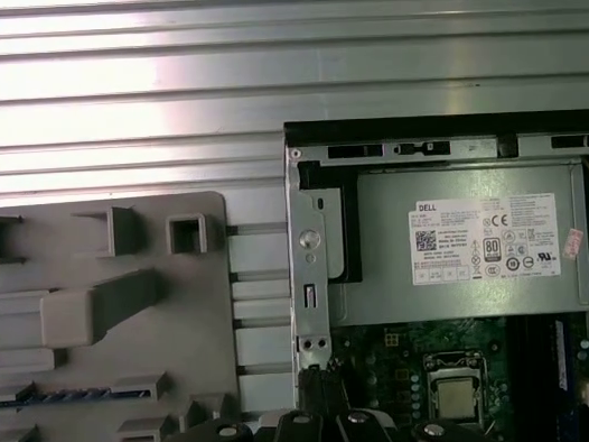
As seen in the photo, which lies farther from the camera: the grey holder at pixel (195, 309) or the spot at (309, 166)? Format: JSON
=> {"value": "grey holder at pixel (195, 309)"}
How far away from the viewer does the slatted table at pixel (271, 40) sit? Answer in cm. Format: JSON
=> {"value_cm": 38.3}
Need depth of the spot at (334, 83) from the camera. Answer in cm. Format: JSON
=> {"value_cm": 38.4}
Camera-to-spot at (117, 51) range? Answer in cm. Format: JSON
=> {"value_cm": 38.0}
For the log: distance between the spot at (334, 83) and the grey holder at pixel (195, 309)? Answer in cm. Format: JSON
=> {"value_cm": 22.6}
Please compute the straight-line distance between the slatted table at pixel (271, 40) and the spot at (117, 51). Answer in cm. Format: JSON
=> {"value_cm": 13.4}
